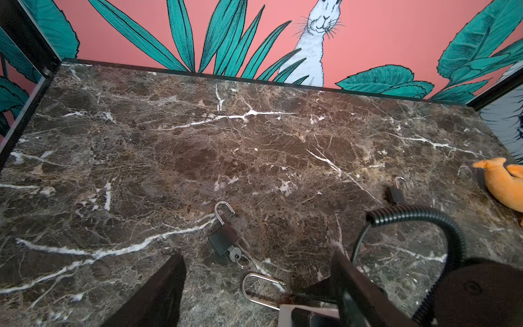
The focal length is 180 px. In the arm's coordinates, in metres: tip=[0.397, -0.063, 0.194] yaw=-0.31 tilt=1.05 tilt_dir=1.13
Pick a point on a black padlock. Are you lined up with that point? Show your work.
Black padlock: at (223, 238)
Spot straight below the gripper: (224, 276)
Gap right in the picture ≈ -0.006 m
Gap up in the picture ≈ 0.041 m
Picture right, in the arm's axes = (cos(yaw), sin(yaw)) = (cos(-0.31), sin(-0.31)) = (0.952, -0.305)
Picture up, in the arm's axes = (-sin(yaw), cos(yaw)) = (0.305, 0.952)
Move = gap right × picture right + gap up × picture up = -0.006 × (0.952, -0.305) + 0.041 × (0.305, 0.952) = (0.007, 0.041) m
Goal = tip + move = (0.397, -0.063) + (0.007, 0.041) = (0.404, -0.022) m
Length of the move = √(0.007² + 0.041²) = 0.042 m
Lined up (within 0.02 m)? 0.042 ≥ 0.02, so no
